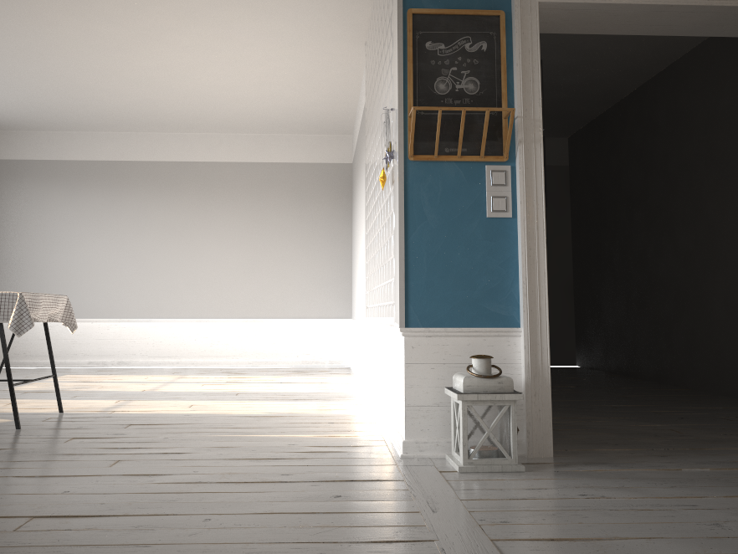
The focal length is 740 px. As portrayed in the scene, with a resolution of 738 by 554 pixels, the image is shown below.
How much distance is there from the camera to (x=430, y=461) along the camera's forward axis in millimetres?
3412

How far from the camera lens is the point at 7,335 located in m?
9.25

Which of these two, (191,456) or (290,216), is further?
(290,216)

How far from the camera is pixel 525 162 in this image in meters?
3.59

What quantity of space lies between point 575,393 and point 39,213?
688 cm

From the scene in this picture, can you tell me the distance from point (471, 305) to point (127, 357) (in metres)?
6.80

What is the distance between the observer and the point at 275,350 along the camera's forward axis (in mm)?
9452

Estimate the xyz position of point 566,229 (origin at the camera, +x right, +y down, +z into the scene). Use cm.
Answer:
(260, -63, 977)

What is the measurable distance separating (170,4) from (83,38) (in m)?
1.17

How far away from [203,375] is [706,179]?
5.34 metres

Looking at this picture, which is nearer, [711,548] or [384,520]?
[711,548]

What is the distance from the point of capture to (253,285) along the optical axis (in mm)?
9480

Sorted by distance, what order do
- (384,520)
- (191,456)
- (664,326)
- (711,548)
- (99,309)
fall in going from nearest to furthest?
(711,548)
(384,520)
(191,456)
(664,326)
(99,309)

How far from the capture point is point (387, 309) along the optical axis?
4132mm

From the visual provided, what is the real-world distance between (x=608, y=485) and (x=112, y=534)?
1.83 metres

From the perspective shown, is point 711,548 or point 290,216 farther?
point 290,216

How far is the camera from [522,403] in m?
3.57

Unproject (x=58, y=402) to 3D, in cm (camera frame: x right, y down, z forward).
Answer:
(-207, 83, 500)

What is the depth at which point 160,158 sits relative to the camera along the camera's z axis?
373 inches

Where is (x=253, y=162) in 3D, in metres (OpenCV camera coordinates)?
(-1.50, -1.49, 9.56)

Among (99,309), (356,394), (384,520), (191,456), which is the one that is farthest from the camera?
(99,309)

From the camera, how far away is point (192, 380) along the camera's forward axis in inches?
295

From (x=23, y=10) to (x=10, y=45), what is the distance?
887mm
